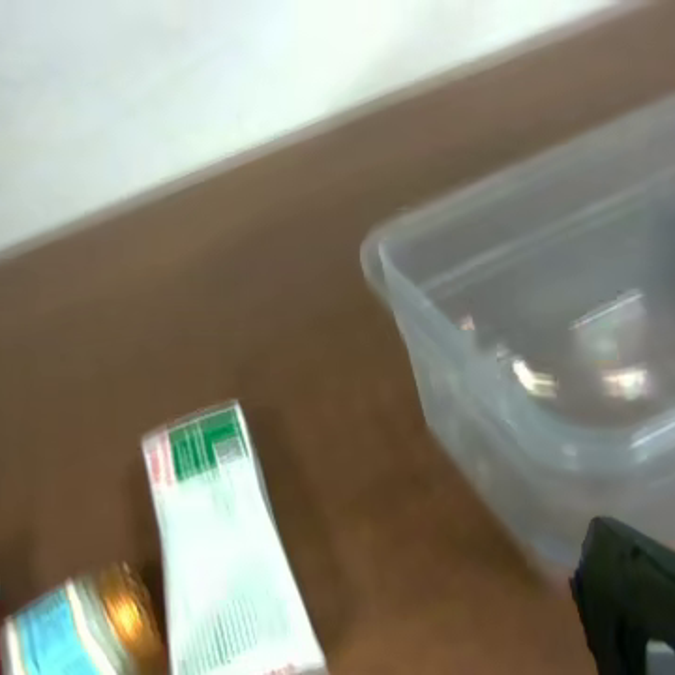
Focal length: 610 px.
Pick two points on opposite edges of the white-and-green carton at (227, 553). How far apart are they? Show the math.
Real size ~ 4.6 cm
Edges: (165, 574), (279, 536)
Size in pixels = sqrt((279 - 165)**2 + (574 - 536)**2) = 120 px
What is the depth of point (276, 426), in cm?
31.4
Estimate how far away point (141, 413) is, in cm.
34.9
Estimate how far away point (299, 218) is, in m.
0.47
